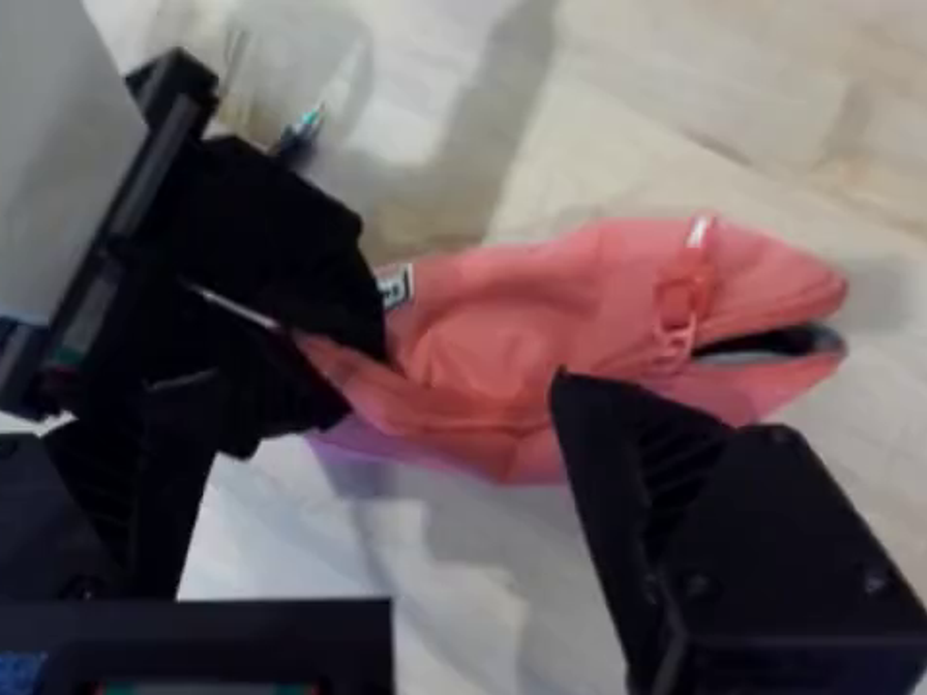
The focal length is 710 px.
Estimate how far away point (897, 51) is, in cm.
27.8
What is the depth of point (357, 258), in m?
0.235
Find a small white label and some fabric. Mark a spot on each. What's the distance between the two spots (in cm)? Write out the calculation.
Small white label: pixel (401, 279), depth: about 28.0 cm
Fabric: pixel (598, 302), depth: about 25.8 cm
Difference across the image: about 7.2 cm
Depth difference = 28.0 - 25.8 = 2.2 cm
Total distance = sqrt(difference across the image^2 + depth difference^2) = sqrt(7.2^2 + 2.2^2) = 7.5 cm
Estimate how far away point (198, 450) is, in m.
0.164
